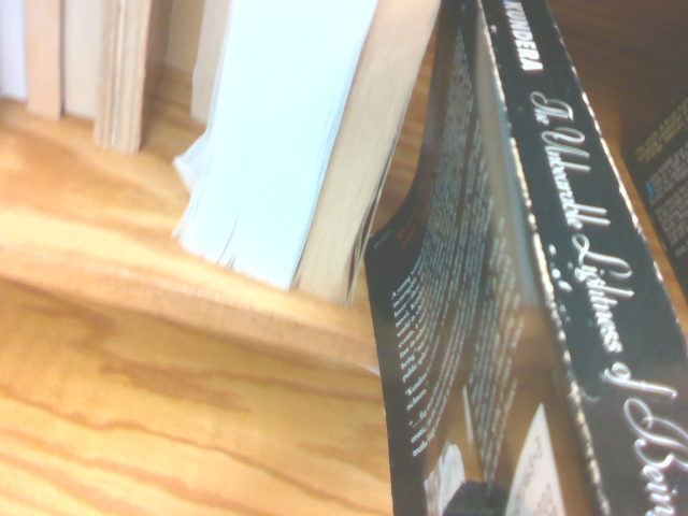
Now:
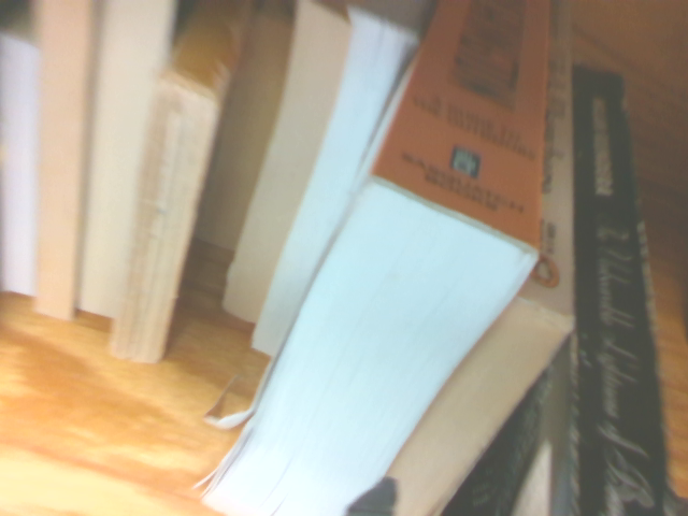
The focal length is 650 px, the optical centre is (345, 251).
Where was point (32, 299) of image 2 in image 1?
[26, 102]
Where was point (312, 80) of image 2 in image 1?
out of view
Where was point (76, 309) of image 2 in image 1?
[64, 109]
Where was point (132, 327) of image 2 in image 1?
[110, 112]
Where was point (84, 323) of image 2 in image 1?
[71, 123]
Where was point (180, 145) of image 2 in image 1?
out of view
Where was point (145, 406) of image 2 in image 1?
[128, 183]
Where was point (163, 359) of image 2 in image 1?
[141, 149]
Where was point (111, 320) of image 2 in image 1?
[94, 122]
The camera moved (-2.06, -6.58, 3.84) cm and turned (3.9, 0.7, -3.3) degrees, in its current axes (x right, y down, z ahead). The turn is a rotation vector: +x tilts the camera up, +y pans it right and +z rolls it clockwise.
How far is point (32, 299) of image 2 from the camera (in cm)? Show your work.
Match in image 1: (26, 102)
Lens distortion: small
Without the rotation = (26, 102) rotated by (-3.9, -0.7, 3.3) degrees = (28, 129)
Shift in y = 129 - 299 = -170 px
Pixels from centre = 129 - 251 = -122 px
Depth = (focal length * move down - pixels from centre * move ahead) / shift = (650 * (-6.58) - (-122) * 3.84) / (-170) = (-4277 - (-468.48)) / (-170) = -3808.52 / (-170) = 22.4 cm
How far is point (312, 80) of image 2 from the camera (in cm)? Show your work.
Match in image 1: out of view, so can't triangulate
Depth ~ 17.9 cm
